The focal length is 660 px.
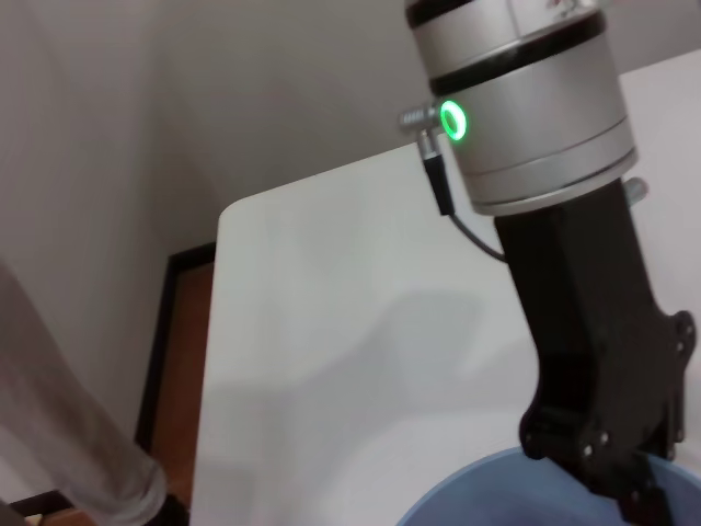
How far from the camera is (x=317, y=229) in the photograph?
62.9 centimetres

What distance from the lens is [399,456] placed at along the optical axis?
41.1cm

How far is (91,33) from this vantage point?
116.8 cm

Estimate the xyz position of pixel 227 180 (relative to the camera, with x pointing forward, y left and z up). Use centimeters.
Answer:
(137.6, 27.1, 17.5)

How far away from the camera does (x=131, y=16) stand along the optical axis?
1146 mm

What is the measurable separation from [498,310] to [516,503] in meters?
0.168

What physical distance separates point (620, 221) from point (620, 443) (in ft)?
0.283

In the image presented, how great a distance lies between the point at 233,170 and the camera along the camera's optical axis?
135.7 cm

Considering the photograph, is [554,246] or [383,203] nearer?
[554,246]

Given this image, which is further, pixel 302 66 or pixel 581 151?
pixel 302 66

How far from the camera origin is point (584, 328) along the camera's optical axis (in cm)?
24.5

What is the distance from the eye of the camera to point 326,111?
1.243m

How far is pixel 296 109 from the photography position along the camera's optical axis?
1247 millimetres

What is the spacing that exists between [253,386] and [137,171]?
98.0 cm

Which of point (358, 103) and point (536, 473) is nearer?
point (536, 473)

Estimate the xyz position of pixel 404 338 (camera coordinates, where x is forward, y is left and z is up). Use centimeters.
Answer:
(48.6, -3.4, -5.4)

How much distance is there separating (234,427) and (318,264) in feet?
0.563

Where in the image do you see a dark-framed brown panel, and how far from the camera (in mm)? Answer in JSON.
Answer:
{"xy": [181, 362], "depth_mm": 1482}
